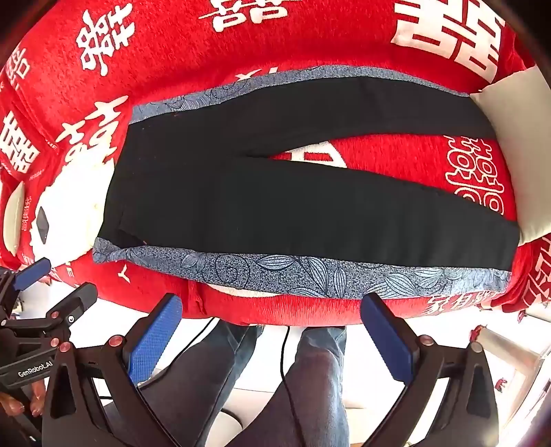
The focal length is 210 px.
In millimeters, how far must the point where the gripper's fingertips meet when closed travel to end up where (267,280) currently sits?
150

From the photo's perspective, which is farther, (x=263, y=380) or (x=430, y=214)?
(x=263, y=380)

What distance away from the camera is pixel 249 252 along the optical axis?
277 millimetres

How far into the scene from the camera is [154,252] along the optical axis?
0.940ft

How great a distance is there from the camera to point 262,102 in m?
0.305

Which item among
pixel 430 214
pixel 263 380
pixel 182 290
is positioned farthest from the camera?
pixel 263 380

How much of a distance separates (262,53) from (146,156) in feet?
1.023

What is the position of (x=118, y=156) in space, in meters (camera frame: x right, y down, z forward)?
(-0.323, -0.165, 0.342)

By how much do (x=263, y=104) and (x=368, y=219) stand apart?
24.5cm

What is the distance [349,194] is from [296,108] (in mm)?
158

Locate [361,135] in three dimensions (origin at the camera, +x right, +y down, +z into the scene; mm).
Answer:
(134, -147, 272)

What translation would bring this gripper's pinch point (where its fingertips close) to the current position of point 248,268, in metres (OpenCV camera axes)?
(-0.032, 0.009, 0.151)

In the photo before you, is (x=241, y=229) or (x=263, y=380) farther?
(x=263, y=380)

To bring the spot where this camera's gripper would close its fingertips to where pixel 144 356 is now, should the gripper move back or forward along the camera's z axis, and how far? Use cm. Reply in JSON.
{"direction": "back", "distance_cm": 6.2}

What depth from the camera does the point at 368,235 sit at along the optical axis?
253 millimetres

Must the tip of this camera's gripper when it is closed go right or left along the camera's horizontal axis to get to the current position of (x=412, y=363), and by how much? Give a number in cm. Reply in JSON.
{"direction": "right", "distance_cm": 5.2}

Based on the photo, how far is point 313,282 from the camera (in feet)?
0.878

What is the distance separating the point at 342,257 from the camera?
260 mm

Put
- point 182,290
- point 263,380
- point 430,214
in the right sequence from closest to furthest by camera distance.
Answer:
1. point 430,214
2. point 182,290
3. point 263,380

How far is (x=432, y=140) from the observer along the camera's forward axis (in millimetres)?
258

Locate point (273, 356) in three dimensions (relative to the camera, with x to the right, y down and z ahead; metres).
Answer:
(0.008, 0.498, 0.765)

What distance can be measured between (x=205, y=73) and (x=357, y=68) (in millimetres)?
318

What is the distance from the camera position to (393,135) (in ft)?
0.874

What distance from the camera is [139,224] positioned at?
298 millimetres

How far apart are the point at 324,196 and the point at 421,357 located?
229mm

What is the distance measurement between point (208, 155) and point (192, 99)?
0.172 meters
